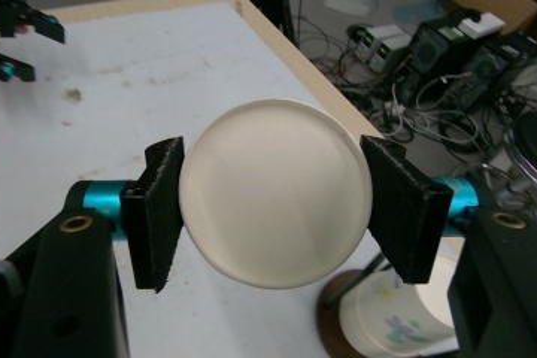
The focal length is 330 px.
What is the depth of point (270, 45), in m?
0.622
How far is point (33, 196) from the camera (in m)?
0.364
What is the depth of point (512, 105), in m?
1.648
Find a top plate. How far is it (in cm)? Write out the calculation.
Pixel: (275, 181)
Opposite edges: (179, 193), (370, 193)
Size in pixels = 370 − 179 = 191 px
Physical size ≈ 5.4 cm
Distance = focal length × physical size / size in pixels = 330 × 5.4 / 191 = 9.3 cm
